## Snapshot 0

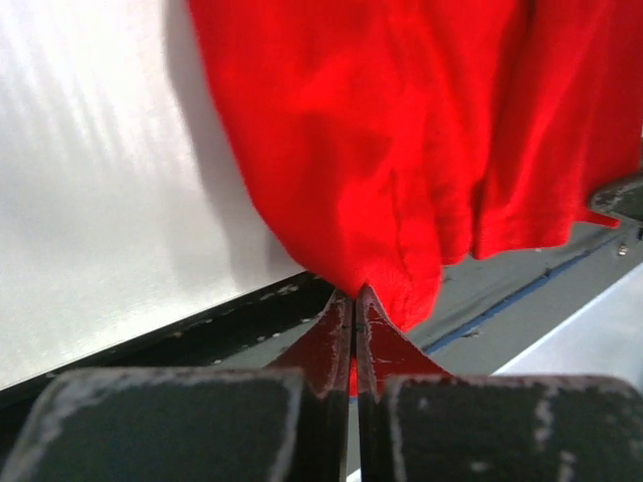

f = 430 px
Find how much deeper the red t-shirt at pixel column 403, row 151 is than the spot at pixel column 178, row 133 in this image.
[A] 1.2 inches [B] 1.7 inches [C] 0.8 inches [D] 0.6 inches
B
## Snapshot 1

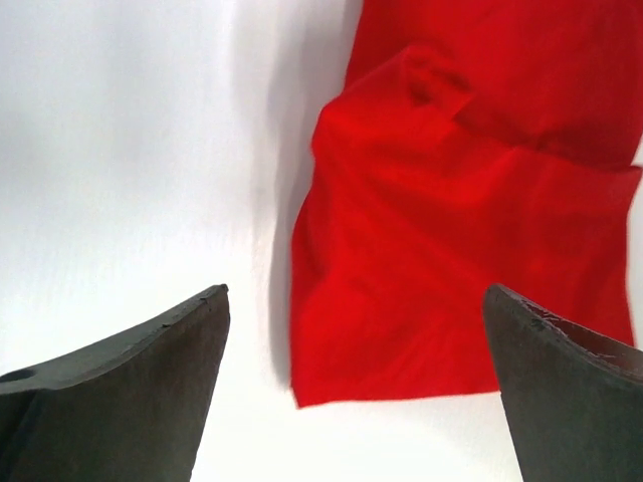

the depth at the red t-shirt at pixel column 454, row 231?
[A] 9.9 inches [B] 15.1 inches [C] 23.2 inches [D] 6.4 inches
A
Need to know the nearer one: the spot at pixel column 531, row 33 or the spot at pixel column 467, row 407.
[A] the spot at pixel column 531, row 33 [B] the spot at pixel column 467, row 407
A
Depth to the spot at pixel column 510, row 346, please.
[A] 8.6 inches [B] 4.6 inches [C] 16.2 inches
B
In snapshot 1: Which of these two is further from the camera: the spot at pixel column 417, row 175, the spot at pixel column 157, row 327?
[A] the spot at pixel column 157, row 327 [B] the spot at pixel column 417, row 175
B
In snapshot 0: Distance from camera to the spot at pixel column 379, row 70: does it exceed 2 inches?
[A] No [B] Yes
B
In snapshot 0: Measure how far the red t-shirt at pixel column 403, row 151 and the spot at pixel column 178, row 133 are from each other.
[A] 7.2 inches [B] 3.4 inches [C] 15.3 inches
B
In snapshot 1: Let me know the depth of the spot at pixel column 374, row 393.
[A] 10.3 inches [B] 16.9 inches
A
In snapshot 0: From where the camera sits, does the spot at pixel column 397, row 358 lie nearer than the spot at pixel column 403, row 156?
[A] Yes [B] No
A
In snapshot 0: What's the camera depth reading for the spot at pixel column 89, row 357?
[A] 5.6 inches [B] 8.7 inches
A
